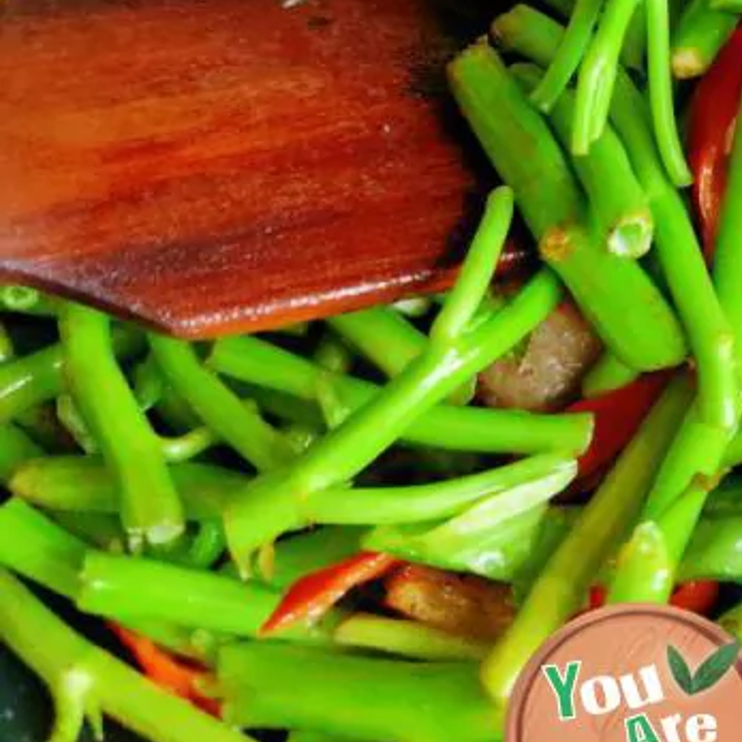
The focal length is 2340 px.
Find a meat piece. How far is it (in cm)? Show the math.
Position in the image: (450, 601)
Edge pixels: (383, 582), (512, 616)
Size in pixels = √((512 − 383)² + (616 − 582)²) = 133 px
True size ≈ 1.7 cm
Depth = focal length × true size ÷ size in pixels = 2340 × 1.7 ÷ 133 = 29.9 cm
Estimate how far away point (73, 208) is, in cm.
30.0
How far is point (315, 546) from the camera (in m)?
0.306
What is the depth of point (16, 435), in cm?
32.0
